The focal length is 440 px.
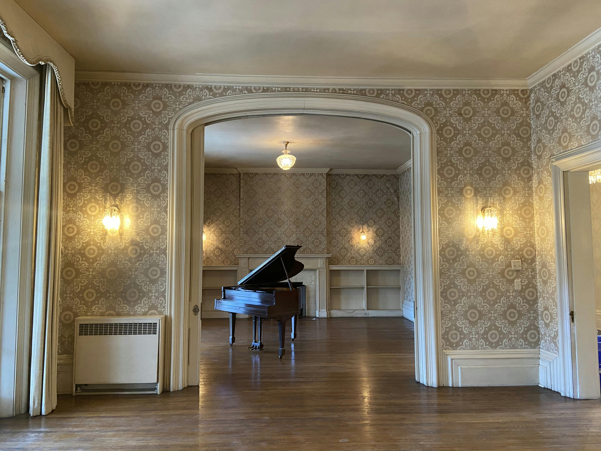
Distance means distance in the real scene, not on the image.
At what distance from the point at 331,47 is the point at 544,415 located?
3.51 metres

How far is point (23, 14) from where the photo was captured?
322cm

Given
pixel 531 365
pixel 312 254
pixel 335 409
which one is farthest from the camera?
pixel 312 254

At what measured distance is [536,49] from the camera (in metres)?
3.86

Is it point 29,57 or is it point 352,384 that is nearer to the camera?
point 29,57

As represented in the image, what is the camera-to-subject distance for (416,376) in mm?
4484

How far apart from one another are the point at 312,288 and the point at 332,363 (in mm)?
4151

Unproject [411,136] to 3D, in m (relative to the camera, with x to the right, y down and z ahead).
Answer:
(1.19, -0.96, 4.71)

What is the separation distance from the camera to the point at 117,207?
13.9 ft

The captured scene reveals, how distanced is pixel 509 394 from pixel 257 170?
6.79m

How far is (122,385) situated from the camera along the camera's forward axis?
410 centimetres

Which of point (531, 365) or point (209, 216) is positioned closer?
point (531, 365)

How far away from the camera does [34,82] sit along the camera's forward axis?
3.65 m

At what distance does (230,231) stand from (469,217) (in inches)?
239

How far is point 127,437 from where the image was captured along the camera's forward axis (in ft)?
10.2

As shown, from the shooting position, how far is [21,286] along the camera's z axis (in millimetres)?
3520

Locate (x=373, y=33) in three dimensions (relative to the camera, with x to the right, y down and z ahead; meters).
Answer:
(0.59, -1.56, 3.55)

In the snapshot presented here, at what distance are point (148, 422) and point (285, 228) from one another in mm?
6384

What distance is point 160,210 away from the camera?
14.1ft

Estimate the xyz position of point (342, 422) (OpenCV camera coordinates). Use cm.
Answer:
(32, 152, 338)

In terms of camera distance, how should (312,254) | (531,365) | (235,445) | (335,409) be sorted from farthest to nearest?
(312,254)
(531,365)
(335,409)
(235,445)

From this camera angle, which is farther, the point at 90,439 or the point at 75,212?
the point at 75,212

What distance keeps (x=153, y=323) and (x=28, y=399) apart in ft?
3.63
